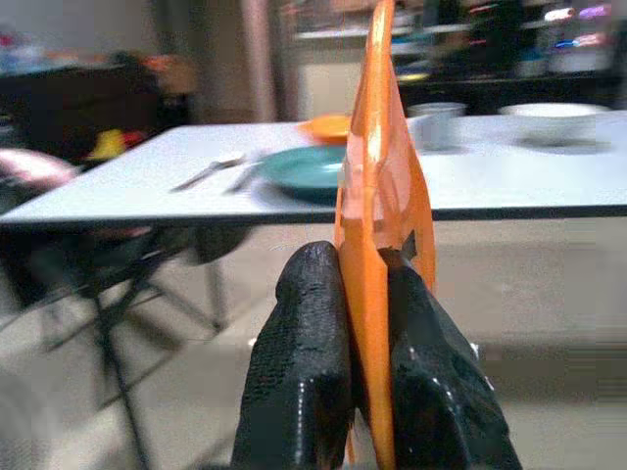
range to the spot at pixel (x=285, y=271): 82 millimetres
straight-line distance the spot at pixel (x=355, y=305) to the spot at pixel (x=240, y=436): 27 millimetres
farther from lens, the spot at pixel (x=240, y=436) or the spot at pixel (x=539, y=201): the spot at pixel (x=539, y=201)
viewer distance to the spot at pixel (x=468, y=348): 62 millimetres
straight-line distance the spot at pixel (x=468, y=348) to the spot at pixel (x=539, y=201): 521 millimetres
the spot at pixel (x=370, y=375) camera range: 61 millimetres
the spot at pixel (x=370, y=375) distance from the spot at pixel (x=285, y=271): 29 millimetres
